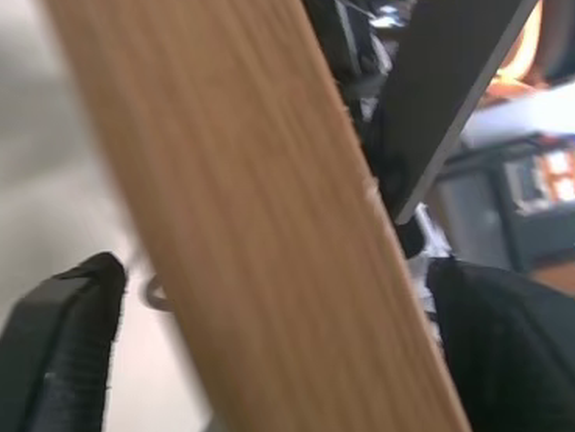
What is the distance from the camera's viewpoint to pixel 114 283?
101 millimetres

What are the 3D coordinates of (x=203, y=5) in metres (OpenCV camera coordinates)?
(-0.011, -0.028, 0.082)

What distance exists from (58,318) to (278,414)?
1.22 inches

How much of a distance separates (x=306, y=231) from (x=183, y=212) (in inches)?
0.62

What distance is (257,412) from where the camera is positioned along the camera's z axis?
7.4 cm

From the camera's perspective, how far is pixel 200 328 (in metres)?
0.076

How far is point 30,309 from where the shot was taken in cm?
7.8

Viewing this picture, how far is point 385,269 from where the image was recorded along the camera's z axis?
7.8cm

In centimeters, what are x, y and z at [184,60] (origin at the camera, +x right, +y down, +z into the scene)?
(-1.4, -2.1, 8.1)

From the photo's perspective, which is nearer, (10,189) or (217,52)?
(217,52)

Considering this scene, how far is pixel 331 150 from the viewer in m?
0.081

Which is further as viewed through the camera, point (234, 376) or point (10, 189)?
point (10, 189)

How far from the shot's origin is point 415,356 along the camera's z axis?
75 millimetres

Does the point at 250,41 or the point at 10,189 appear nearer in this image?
the point at 250,41

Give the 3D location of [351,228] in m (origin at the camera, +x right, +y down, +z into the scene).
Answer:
(0.008, 0.002, 0.079)

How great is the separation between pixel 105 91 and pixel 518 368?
6.3 centimetres

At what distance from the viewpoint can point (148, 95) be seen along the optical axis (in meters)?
0.081

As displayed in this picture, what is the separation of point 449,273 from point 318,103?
0.033 metres

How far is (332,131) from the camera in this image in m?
0.081

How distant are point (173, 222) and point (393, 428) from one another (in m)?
0.037

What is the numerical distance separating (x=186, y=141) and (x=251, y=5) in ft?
0.067
